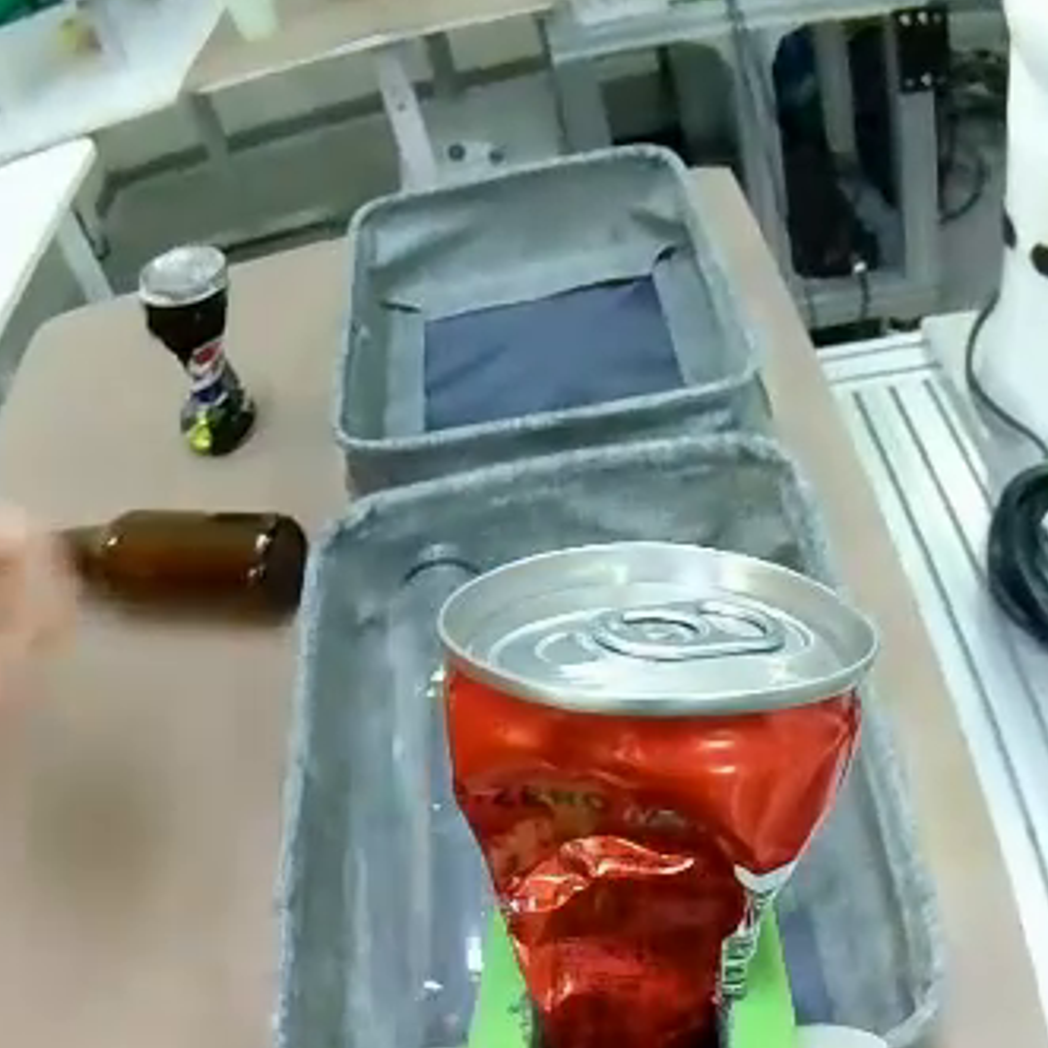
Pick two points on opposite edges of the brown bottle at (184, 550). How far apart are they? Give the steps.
Actual size ≈ 5.5 cm
Opposite edges: (183, 608), (186, 513)
Apparent size = √((186 − 183)² + (608 − 513)²) = 95 px
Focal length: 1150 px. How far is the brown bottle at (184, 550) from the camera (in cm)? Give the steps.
Distance from the camera = focal length × actual size ÷ apparent size = 1150 × 5.5 ÷ 95 = 66.6 cm
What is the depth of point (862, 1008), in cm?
38.2
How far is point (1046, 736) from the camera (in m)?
0.615
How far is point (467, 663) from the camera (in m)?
0.125
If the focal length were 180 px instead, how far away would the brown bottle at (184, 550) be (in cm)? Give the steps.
Distance from the camera = focal length × actual size ÷ apparent size = 180 × 5.5 ÷ 95 = 10.4 cm
